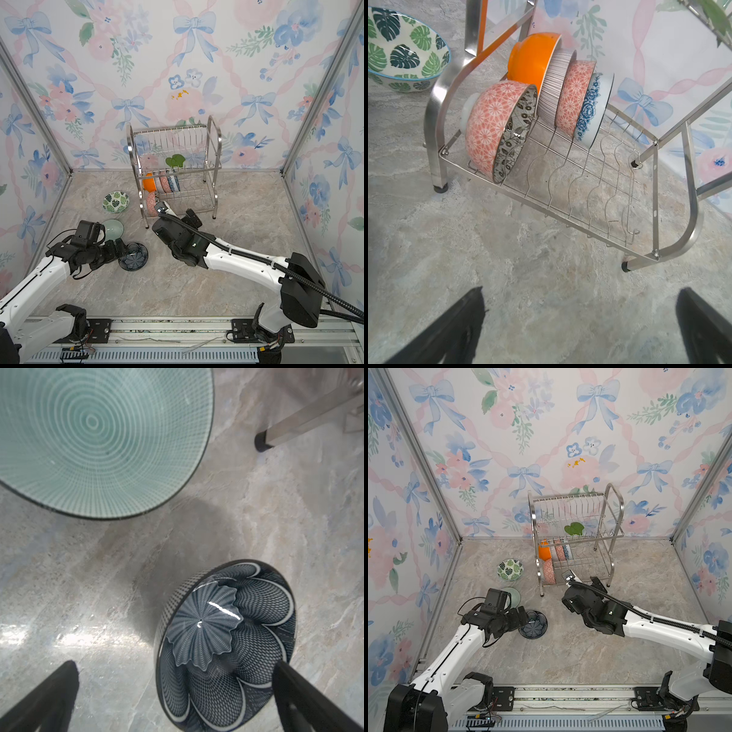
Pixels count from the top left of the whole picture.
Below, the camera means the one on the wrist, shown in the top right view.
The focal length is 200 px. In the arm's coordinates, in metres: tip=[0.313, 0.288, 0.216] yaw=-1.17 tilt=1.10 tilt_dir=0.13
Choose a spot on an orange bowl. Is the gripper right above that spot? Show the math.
Orange bowl: at (530, 61)
Going straight down, the gripper lands at: (499, 312)
Gap right in the picture ≈ -0.037 m (measured parallel to the ground, though from here the point appears right of the landing spot)
Gap up in the picture ≈ 0.259 m
Picture right, in the arm's axes = (cos(yaw), sin(yaw)) = (cos(-1.17), sin(-1.17)) = (0.390, -0.921)
Picture up, in the arm's axes = (-sin(yaw), cos(yaw)) = (0.921, 0.390)
Move = gap right × picture right + gap up × picture up = -0.037 × (0.390, -0.921) + 0.259 × (0.921, 0.390) = (0.224, 0.135) m
New position = tip + move = (0.313, 0.288) + (0.224, 0.135) = (0.537, 0.423) m
Distance to move = √(0.224² + 0.135²) = 0.262 m
Lined up (within 0.02 m)? 0.262 ≥ 0.02, so no
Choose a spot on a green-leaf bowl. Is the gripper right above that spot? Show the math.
Green-leaf bowl: at (388, 47)
Going straight down, the gripper lands at: (499, 312)
Gap right in the picture ≈ -0.225 m
Gap up in the picture ≈ 0.315 m
Picture right, in the arm's axes = (cos(yaw), sin(yaw)) = (cos(-1.17), sin(-1.17)) = (0.390, -0.921)
Picture up, in the arm's axes = (-sin(yaw), cos(yaw)) = (0.921, 0.390)
Move = gap right × picture right + gap up × picture up = -0.225 × (0.390, -0.921) + 0.315 × (0.921, 0.390) = (0.202, 0.330) m
New position = tip + move = (0.313, 0.288) + (0.202, 0.330) = (0.515, 0.618) m
Distance to move = √(0.202² + 0.330²) = 0.387 m
Lined up (within 0.02 m)? 0.387 ≥ 0.02, so no
